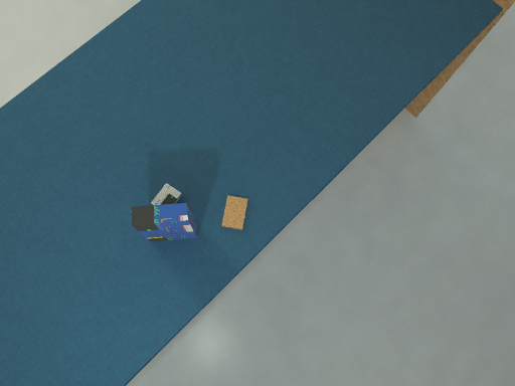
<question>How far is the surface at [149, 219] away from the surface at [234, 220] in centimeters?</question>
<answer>Around 24.3 centimetres.</answer>
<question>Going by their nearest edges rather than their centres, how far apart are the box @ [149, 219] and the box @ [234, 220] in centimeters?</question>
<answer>Around 5.9 centimetres.</answer>
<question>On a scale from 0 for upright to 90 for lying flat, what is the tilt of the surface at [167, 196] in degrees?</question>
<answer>Around 90 deg.</answer>
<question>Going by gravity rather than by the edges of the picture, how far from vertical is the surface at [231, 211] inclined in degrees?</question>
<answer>Around 90 deg.</answer>
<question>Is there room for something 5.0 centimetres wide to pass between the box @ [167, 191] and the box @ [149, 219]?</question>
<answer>No.</answer>
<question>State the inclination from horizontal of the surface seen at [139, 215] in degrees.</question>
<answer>Around 0 deg.</answer>
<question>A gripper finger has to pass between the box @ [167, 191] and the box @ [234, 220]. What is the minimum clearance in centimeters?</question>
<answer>Around 10.7 centimetres.</answer>
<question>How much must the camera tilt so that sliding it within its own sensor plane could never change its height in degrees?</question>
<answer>Around 16 deg.</answer>
